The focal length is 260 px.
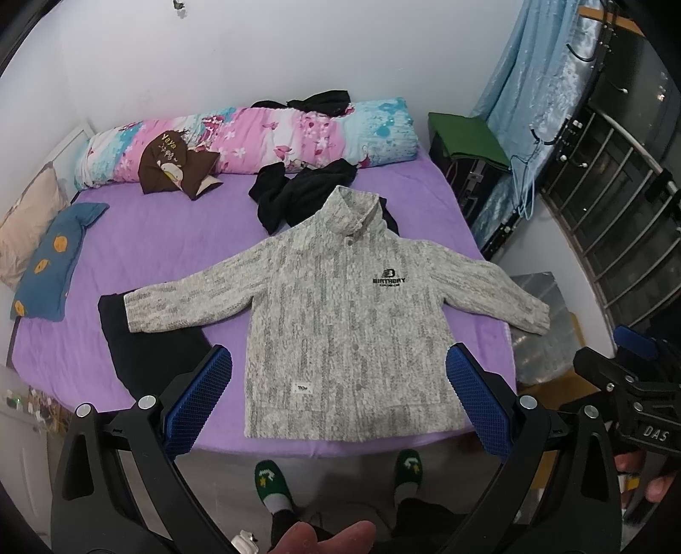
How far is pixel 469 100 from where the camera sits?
1.10 metres

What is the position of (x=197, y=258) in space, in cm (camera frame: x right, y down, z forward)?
(-44.5, -6.8, 74.0)

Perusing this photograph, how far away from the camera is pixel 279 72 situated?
99.1cm

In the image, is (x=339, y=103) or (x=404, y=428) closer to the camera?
(x=404, y=428)

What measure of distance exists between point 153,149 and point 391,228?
3.778 feet

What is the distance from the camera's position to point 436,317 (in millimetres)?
552

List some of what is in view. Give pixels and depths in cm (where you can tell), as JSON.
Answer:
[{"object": "grey jacket", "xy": [340, 315], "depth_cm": 56.1}, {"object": "bed", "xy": [140, 243], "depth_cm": 77.2}, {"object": "blue pillow", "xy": [53, 262]}, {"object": "rolled flowery quilt", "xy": [264, 136], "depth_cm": 95.2}, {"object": "black garment", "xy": [144, 345]}, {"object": "brown cushion", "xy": [170, 166], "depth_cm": 91.1}]

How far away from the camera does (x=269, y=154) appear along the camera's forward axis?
95.6 centimetres

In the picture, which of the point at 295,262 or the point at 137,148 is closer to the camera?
the point at 295,262

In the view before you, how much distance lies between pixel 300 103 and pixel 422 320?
1.17 m

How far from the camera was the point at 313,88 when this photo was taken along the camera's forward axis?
3.554ft

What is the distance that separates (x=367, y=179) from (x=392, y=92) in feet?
2.23

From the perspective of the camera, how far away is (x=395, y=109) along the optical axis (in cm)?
98.2

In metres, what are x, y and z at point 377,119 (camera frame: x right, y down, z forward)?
(0.165, -0.678, 0.949)

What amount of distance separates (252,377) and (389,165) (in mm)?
912

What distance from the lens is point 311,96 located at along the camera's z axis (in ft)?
3.68

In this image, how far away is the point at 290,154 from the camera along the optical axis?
95.8 cm

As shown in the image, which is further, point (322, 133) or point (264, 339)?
point (322, 133)
